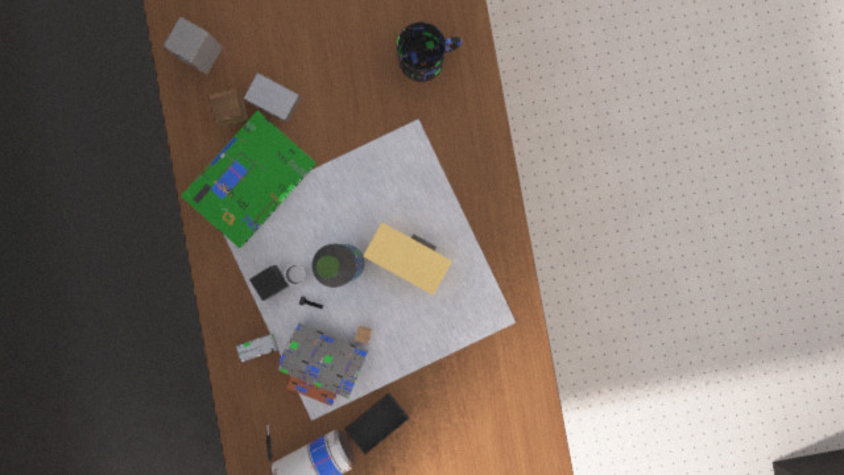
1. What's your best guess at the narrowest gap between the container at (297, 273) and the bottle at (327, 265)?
3 cm
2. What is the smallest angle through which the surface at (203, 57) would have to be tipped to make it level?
90 degrees
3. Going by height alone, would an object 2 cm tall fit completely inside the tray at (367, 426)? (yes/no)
no
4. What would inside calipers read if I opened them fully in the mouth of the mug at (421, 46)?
7 cm
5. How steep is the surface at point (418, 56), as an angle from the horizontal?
0 degrees
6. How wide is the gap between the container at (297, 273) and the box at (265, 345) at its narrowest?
9 cm
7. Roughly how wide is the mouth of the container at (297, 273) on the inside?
3 cm
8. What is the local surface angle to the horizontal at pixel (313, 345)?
41 degrees
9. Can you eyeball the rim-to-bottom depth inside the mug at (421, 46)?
7 cm
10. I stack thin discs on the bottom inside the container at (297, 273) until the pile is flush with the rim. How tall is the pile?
2 cm
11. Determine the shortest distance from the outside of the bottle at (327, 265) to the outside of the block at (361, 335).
8 cm
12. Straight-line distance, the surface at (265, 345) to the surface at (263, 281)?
11 cm
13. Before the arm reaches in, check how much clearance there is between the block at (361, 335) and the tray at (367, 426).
9 cm
